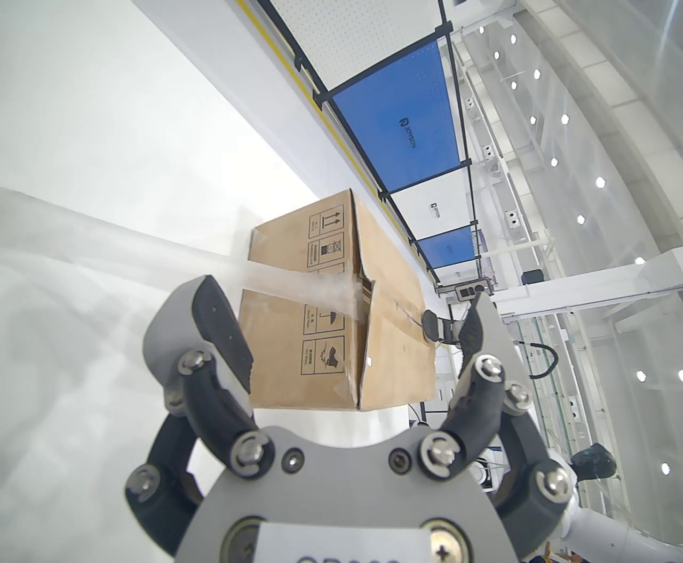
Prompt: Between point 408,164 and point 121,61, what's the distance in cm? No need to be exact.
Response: 295 cm

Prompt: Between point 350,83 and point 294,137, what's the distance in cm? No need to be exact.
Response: 82 cm

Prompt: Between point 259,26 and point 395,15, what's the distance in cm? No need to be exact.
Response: 92 cm

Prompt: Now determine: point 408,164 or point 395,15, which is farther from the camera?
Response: point 408,164

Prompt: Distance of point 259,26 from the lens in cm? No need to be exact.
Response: 158 cm

